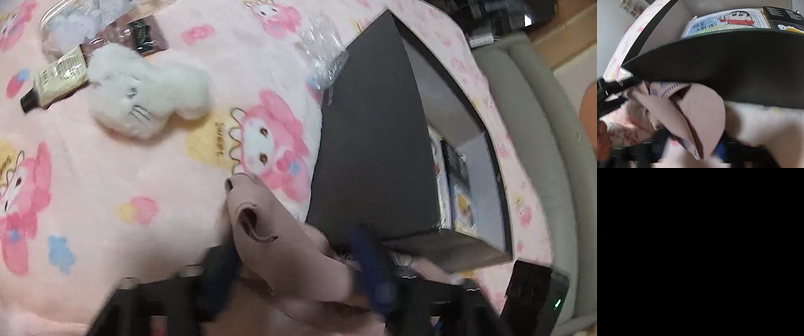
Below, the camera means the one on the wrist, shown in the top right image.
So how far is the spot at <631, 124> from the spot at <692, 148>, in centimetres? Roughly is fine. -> About 12 centimetres apart.
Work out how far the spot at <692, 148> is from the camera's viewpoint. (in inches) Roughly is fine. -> That's 3 inches.
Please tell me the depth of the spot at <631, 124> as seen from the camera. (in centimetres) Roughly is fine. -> It's about 13 centimetres away.
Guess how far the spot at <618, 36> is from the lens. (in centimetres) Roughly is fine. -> 143 centimetres.
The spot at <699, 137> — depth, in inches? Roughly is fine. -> Depth: 3 inches.
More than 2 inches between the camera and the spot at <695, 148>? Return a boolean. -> true
